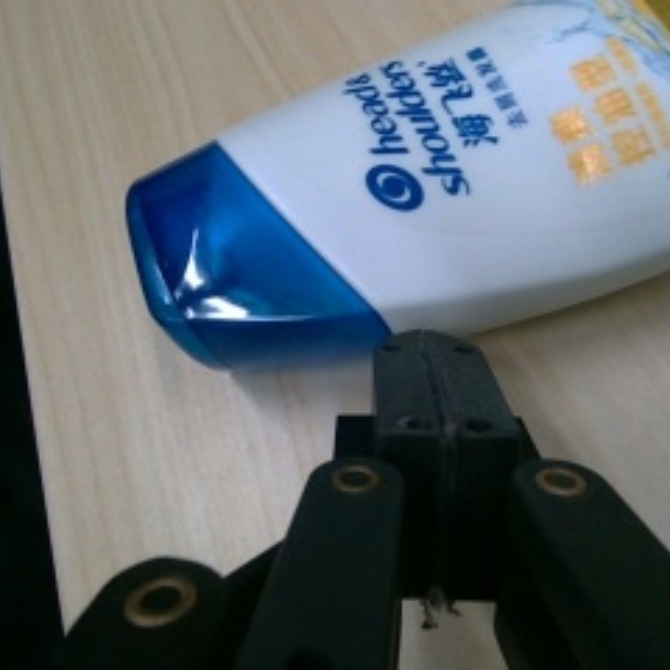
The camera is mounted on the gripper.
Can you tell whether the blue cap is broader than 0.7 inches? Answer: Yes.
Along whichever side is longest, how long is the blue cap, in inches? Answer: 1.9 inches.
